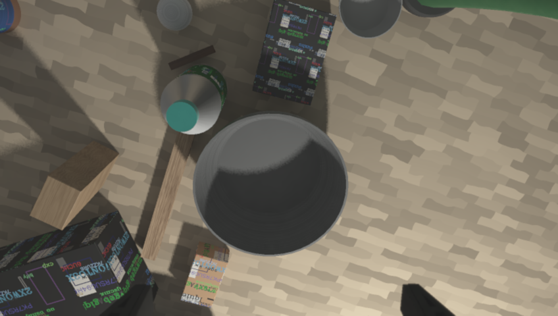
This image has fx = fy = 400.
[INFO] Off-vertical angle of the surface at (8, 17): 0°
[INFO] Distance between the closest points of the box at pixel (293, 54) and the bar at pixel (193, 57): 6 centimetres
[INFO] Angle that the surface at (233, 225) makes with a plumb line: 17°
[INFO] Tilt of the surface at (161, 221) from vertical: 90°
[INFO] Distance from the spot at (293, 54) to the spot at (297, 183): 19 centimetres
